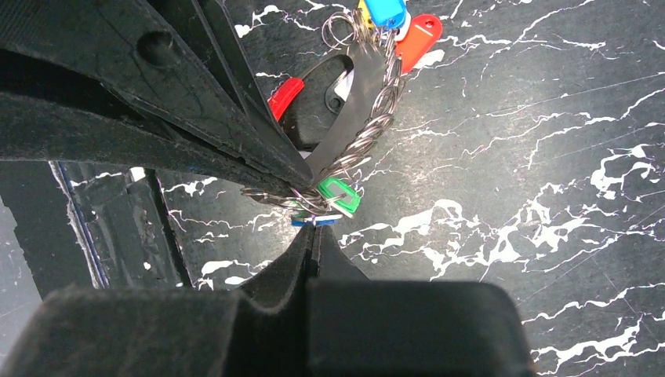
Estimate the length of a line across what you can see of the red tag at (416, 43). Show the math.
Actual size ~ 1.8 cm
Opposite edges: (406, 35), (427, 51)
Size in the image = sqrt((427 - 406)**2 + (51 - 35)**2) = 26 px
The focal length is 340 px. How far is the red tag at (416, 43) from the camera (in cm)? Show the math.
Depth = focal length * actual size / size in the image = 340 * 1.8 / 26 = 23.5 cm
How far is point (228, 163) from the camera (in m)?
0.109
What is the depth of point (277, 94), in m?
0.234
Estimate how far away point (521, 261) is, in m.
0.251
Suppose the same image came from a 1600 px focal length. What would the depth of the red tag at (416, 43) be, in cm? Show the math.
Depth = focal length * actual size / size in the image = 1600 * 1.8 / 26 = 110.8 cm
